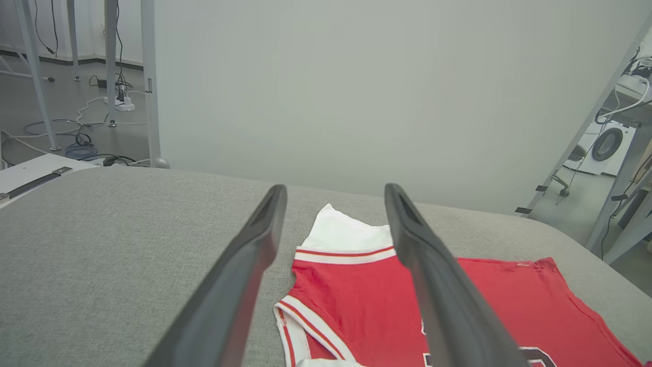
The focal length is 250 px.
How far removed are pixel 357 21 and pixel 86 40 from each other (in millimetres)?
2948

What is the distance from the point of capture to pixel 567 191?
6.982ft

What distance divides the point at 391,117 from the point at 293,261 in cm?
49.6

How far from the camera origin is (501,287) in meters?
0.342

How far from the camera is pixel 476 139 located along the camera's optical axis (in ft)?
2.323

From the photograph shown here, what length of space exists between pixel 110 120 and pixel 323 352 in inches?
66.63

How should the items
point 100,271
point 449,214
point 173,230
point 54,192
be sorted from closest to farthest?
point 100,271
point 173,230
point 54,192
point 449,214

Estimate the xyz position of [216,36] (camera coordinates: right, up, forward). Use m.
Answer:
(-0.245, 0.309, 0.552)

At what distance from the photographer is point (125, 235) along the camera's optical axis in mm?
288

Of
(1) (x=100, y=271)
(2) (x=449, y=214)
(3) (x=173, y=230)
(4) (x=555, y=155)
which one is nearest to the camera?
(1) (x=100, y=271)

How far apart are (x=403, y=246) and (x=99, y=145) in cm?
154.4

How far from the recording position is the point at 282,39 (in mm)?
562

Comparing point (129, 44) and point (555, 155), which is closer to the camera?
point (555, 155)

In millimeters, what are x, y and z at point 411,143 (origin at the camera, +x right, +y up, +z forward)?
(242, 85, 702)

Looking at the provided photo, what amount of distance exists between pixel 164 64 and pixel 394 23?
541 millimetres

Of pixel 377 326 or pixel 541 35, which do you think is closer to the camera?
pixel 377 326

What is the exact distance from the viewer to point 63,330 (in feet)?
0.621

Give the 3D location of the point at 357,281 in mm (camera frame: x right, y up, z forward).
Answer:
(39, -128, 296)

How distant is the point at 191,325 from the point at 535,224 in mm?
784

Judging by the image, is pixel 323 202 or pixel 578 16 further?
pixel 578 16

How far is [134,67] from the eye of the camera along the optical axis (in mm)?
2387

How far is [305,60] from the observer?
23.04 inches

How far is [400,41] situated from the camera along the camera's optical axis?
577 mm
